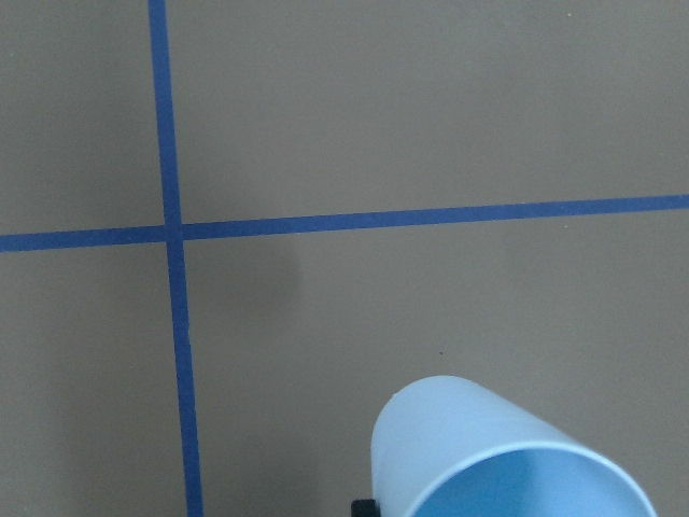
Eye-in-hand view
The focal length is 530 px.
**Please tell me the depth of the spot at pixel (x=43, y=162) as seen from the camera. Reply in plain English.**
The spot at pixel (x=43, y=162) sits 304 millimeters from the camera.

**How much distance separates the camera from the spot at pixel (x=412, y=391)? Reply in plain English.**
In this image, the depth of the spot at pixel (x=412, y=391) is roughly 195 millimeters.

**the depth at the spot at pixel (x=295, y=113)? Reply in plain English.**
The z-distance from the camera to the spot at pixel (x=295, y=113) is 326 millimeters.

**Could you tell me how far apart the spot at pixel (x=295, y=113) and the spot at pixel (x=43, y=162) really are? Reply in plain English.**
The real-world distance between the spot at pixel (x=295, y=113) and the spot at pixel (x=43, y=162) is approximately 148 millimeters.

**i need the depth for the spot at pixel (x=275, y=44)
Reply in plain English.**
The spot at pixel (x=275, y=44) appears at a camera distance of 322 millimeters.

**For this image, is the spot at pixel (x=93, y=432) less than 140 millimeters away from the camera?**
No.

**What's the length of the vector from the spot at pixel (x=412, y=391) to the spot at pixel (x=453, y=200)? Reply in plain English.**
The spot at pixel (x=453, y=200) lies at a distance from the spot at pixel (x=412, y=391) of about 177 millimeters.

